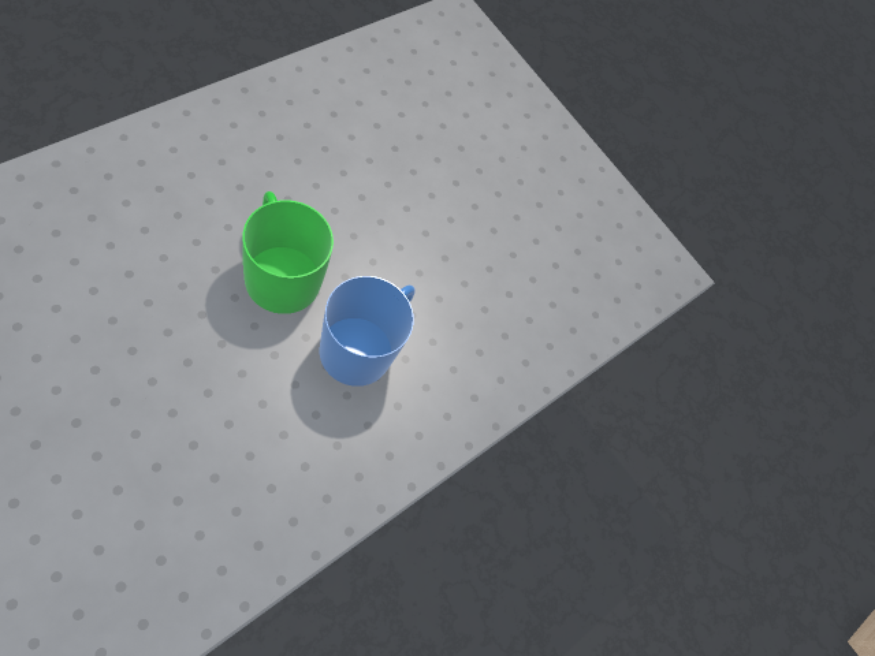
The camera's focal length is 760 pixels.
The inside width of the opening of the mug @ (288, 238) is 89 mm.
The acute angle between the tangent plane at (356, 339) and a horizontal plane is 0°.
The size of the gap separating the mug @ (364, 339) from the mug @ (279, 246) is 28 mm.
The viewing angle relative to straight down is 28°.
